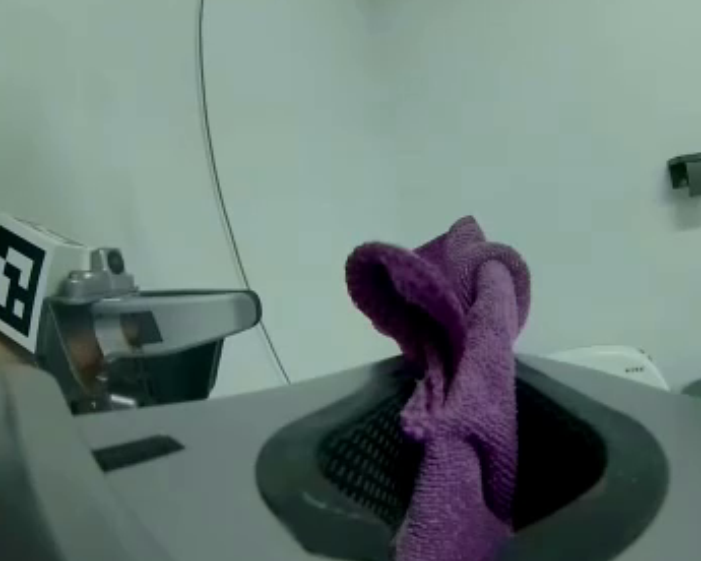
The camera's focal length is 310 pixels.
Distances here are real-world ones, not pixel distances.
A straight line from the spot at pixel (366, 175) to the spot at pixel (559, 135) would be twenty-eight inches long.
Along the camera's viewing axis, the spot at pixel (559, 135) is thirty inches out.
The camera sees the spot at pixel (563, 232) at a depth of thirty-three inches.
